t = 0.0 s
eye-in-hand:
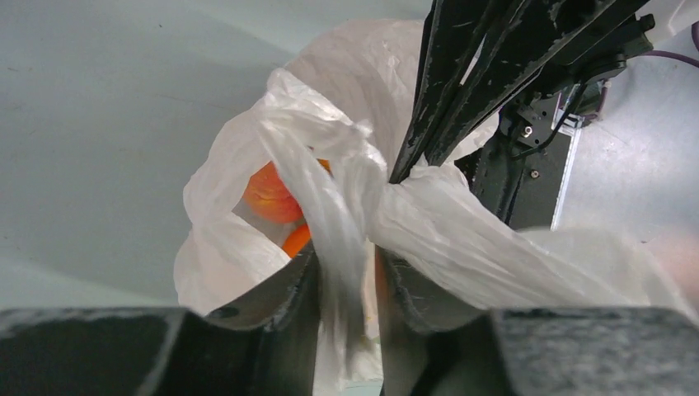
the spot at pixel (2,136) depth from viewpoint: 34.4 cm
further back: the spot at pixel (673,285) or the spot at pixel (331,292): The spot at pixel (673,285)
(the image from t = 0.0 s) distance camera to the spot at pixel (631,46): 32.6 cm
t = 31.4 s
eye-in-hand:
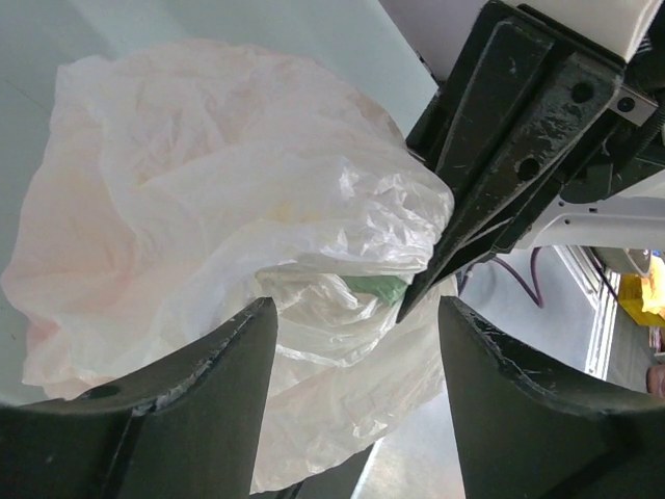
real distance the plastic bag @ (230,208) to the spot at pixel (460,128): 9.7 cm
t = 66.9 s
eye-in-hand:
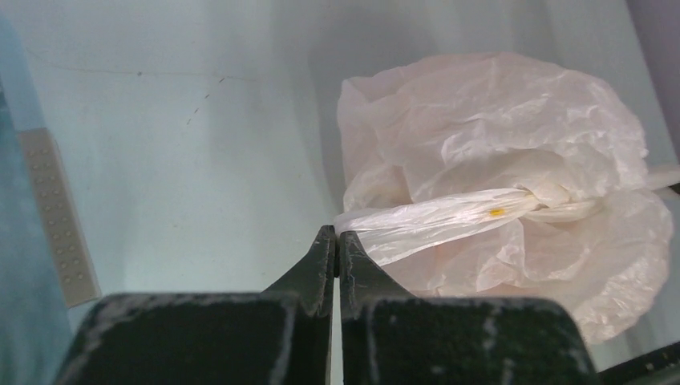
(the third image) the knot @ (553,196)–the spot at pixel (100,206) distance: 27.7 cm
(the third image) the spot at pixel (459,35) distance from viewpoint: 41.9 cm
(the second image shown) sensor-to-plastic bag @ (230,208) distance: 17.3 cm
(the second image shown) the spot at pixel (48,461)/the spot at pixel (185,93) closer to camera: The spot at pixel (48,461)
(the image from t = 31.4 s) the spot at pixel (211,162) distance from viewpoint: 18.1 cm
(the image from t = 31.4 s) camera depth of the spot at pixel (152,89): 21.0 cm
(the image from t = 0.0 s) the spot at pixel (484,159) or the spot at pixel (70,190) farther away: The spot at pixel (484,159)
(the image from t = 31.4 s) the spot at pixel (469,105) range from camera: 17.5 cm
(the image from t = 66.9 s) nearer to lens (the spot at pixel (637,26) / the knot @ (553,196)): The knot @ (553,196)
